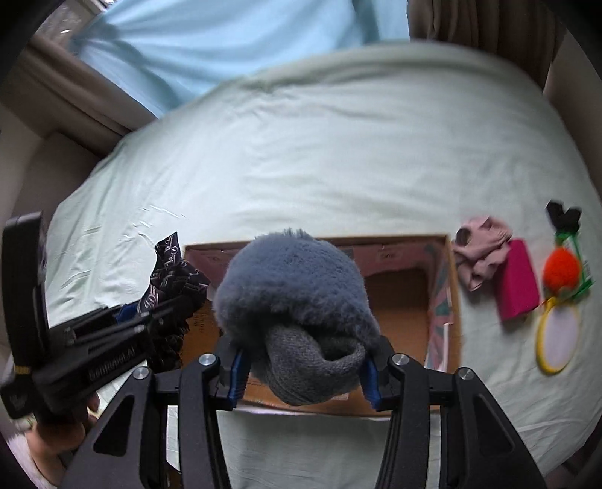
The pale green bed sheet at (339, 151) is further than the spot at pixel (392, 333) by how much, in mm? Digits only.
98
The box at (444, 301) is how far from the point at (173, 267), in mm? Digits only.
242
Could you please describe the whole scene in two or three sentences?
Black gripper jaws hold a fuzzy grey hat-like item above an open box on a pale sheet. At the left, a hand is near another black gripper, beside a crumpled dark patterned item. To the right of the box lie a dusty pink cloth, a bright pink block-shaped object and a few colourful small items.
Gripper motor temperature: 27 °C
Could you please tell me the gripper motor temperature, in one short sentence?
The gripper motor temperature is 27 °C.
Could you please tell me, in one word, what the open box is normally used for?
Storage
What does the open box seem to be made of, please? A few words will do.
Brown cardboard, it seems.
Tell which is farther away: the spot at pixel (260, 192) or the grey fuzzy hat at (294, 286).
spot at pixel (260, 192)
